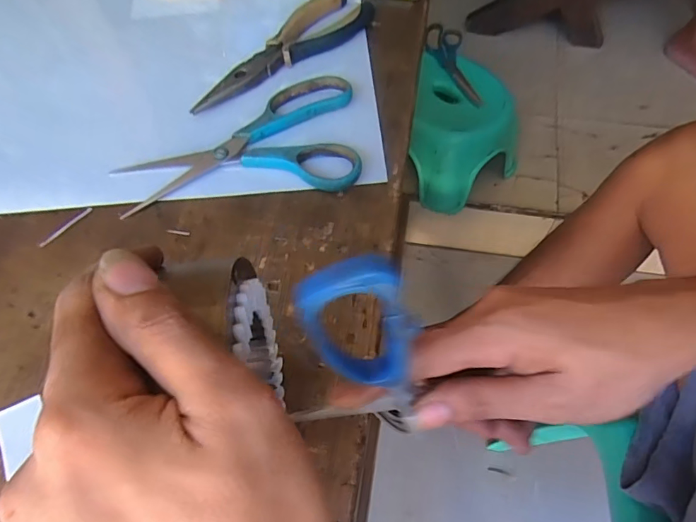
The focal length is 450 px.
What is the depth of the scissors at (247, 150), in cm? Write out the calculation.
Edges: (112, 174), (336, 146)
Actual span across the view ≈ 17.8 cm
Apparent span = sqrt((336 - 112)^2 + (174 - 146)^2) = 226 px
Depth = focal length * actual span / apparent span = 450 * 17.8 / 226 = 35.4 cm
